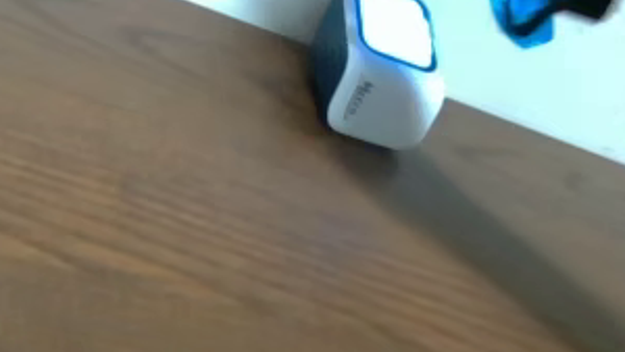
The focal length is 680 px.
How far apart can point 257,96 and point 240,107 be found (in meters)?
0.03

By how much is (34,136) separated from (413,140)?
301 millimetres

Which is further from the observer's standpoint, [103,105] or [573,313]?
[573,313]

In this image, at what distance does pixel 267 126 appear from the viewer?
0.49m

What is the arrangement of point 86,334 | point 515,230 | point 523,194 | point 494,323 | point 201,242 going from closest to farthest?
point 86,334
point 201,242
point 494,323
point 515,230
point 523,194

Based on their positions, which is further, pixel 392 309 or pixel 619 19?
pixel 619 19

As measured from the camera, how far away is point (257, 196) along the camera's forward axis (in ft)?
1.38

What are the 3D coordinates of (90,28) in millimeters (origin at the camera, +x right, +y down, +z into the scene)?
(-161, -107, 479)

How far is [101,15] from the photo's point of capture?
50.2 cm

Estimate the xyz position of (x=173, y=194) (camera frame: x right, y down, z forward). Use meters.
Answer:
(-0.080, 0.011, 0.381)

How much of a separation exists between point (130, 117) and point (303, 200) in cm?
12.2

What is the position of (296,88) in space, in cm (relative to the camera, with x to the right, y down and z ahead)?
(-1.5, -7.2, 56.6)

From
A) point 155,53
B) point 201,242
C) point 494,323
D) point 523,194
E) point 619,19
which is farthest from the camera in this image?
point 619,19

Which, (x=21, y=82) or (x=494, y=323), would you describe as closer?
(x=21, y=82)

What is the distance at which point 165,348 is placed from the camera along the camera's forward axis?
0.966 ft

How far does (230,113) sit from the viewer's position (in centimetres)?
48.3

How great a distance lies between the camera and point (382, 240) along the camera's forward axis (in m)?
0.45

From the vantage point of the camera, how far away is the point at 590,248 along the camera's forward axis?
598 mm

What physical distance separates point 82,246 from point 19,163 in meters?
0.06

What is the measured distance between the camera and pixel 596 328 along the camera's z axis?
0.50 meters

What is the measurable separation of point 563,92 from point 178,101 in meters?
0.44

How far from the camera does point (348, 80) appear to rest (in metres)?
0.51

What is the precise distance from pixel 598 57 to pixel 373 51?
0.31 m
